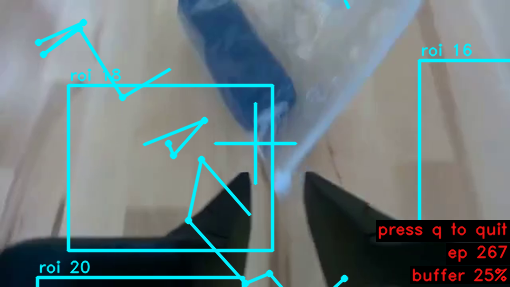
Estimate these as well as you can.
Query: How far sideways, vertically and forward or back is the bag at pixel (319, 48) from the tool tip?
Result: 3.9 centimetres right, 5.3 centimetres up and 11.7 centimetres forward
